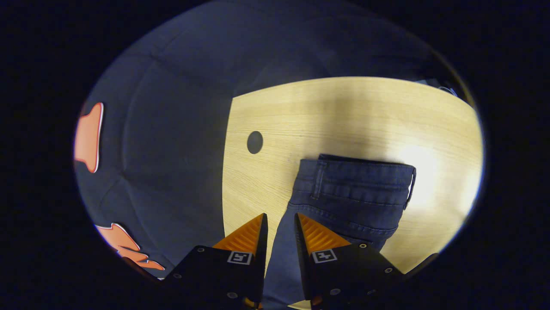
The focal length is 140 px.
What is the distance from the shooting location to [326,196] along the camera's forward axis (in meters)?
0.185

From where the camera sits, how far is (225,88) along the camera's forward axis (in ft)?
1.130

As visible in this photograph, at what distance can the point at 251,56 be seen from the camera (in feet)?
1.173

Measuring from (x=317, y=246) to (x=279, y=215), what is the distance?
20.4 centimetres

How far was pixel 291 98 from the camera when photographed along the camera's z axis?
0.841ft

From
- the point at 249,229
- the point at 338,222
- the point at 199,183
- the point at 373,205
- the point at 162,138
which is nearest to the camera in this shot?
the point at 249,229

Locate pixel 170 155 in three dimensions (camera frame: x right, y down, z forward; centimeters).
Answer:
(-26.6, -0.8, 27.6)

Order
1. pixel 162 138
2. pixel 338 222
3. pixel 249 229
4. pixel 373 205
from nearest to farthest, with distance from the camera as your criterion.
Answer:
pixel 249 229
pixel 373 205
pixel 338 222
pixel 162 138

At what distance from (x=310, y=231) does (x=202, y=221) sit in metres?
0.458

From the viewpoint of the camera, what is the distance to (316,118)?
0.222 m

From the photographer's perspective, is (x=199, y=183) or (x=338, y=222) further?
(x=199, y=183)

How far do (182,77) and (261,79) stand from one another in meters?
0.286

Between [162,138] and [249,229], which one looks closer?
[249,229]

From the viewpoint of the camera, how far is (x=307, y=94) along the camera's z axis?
0.233 meters

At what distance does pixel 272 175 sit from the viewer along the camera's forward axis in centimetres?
28.4

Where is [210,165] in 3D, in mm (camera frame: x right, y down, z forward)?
(-199, 26, 388)

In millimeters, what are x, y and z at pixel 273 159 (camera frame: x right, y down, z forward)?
(-6, 2, 283)

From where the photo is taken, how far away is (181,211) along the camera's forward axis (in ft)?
1.077

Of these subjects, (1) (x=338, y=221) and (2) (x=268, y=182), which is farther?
(2) (x=268, y=182)

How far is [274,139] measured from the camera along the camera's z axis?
0.927ft

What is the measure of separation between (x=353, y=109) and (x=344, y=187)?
0.135 m

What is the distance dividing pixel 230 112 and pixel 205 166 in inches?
8.13

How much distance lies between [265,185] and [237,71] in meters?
0.400
